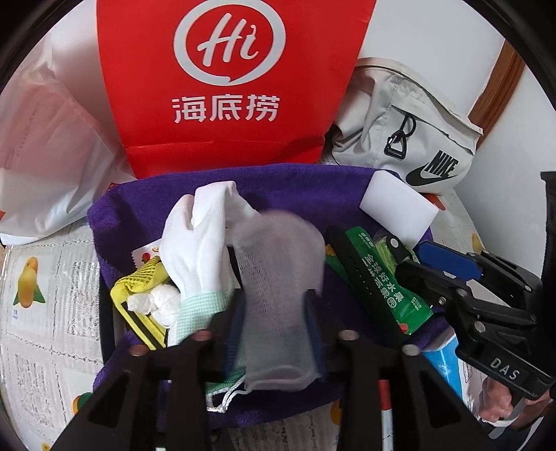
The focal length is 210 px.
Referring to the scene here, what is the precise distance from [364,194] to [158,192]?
0.230m

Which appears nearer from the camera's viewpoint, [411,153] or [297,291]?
[297,291]

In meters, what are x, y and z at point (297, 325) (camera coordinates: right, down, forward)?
(0.014, 0.050, 0.118)

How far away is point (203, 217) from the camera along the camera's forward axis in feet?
0.396

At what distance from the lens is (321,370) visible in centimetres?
6.8

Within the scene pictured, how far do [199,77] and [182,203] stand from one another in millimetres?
107

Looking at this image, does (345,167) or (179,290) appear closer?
(179,290)

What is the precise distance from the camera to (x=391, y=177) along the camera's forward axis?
198mm

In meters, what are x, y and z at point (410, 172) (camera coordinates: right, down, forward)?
(0.195, -0.099, 0.251)

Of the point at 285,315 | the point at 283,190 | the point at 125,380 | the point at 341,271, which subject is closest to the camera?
the point at 125,380

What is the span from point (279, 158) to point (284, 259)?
13.5cm

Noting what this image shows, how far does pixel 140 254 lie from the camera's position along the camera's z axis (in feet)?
0.537

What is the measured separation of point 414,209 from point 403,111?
0.130 metres

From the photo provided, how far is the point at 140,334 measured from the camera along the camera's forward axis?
117 mm

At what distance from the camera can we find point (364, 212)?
23.9cm

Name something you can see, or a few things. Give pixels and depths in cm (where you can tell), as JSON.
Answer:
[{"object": "grey mesh pouch", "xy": [278, 288]}, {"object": "purple towel", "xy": [146, 215], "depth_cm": 17.7}, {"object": "white glove", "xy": [197, 235], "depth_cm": 11.7}]

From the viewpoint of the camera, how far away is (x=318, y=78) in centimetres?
14.5

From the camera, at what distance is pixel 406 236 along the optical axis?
0.196 meters
